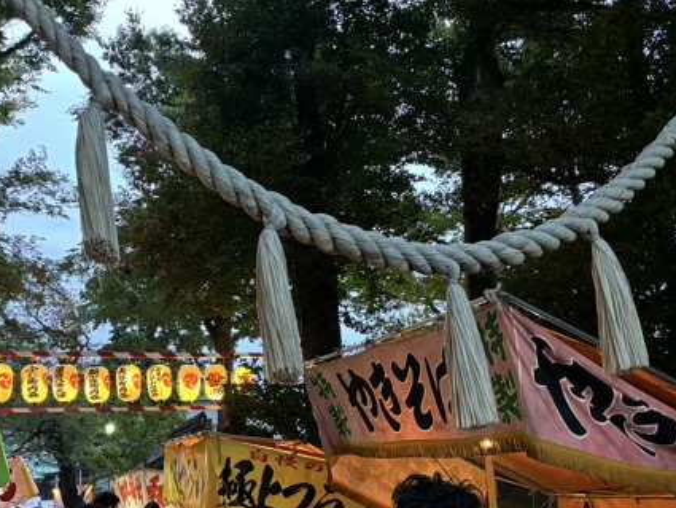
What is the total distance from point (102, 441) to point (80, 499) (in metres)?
6.50

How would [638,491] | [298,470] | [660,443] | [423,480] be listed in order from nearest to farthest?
[423,480] → [660,443] → [638,491] → [298,470]

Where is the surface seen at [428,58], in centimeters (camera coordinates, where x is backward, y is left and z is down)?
(-1078, -114, -249)

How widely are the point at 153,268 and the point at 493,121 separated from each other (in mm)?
4963

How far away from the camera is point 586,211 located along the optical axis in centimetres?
310

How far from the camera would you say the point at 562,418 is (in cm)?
459

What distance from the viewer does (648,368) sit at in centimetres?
355

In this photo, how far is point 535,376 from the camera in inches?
182

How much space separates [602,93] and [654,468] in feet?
14.8

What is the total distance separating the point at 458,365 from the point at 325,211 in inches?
298

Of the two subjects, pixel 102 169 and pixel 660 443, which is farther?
pixel 660 443

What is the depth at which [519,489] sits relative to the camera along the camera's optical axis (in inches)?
367

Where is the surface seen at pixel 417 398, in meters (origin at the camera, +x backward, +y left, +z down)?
(-5.72, -0.56, 1.02)

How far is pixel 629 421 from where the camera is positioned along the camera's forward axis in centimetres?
456

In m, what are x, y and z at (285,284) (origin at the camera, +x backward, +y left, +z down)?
(-2.60, 0.17, 0.10)

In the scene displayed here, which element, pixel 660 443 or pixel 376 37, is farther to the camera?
pixel 376 37

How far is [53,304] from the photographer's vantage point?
17.4 meters

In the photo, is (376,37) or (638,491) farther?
(376,37)

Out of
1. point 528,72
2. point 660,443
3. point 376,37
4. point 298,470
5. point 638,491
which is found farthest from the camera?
point 376,37

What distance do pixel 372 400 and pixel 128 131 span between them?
8.55 m

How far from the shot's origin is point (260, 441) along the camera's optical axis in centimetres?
813

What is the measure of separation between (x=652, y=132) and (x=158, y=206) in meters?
6.75

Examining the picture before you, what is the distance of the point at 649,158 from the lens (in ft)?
10.7
